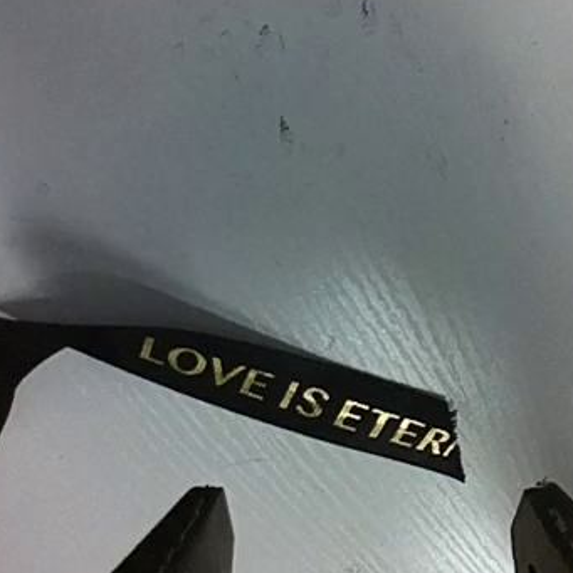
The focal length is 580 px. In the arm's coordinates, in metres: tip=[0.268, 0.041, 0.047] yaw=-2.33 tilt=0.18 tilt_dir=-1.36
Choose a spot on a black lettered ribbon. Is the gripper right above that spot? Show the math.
Black lettered ribbon: pixel (310, 395)
Where the gripper would land: (358, 359)
Offset right in the image ≈ -0.013 m
Offset up in the image ≈ -0.011 m
Image right, in the arm's axes = (cos(yaw), sin(yaw)) = (cos(-2.33), sin(-2.33)) = (-0.688, -0.725)
Image up, in the arm's axes = (-sin(yaw), cos(yaw)) = (0.725, -0.688)
Move = offset right × image right + offset up × image up = -0.013 × (-0.688, -0.725) + (-0.011) × (0.725, -0.688) = (0.001, 0.017) m
Goal = tip + move = (0.268, 0.041) + (0.001, 0.017) = (0.269, 0.058) m
Distance to move = √(0.001² + 0.017²) = 0.017 m
Lined up (within 0.02 m)? 0.017 < 0.02, so yes
